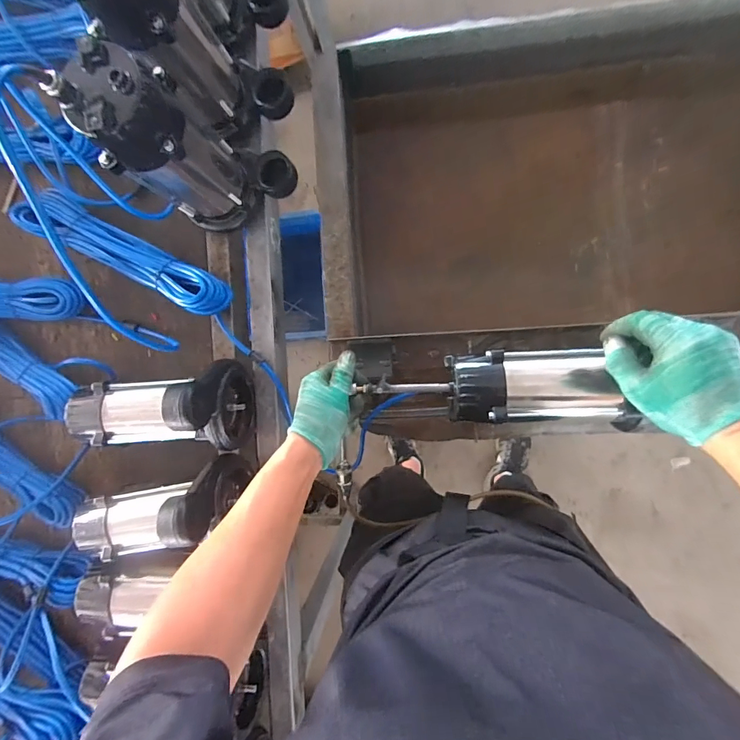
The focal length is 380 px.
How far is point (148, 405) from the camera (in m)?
0.457
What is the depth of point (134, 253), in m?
0.538
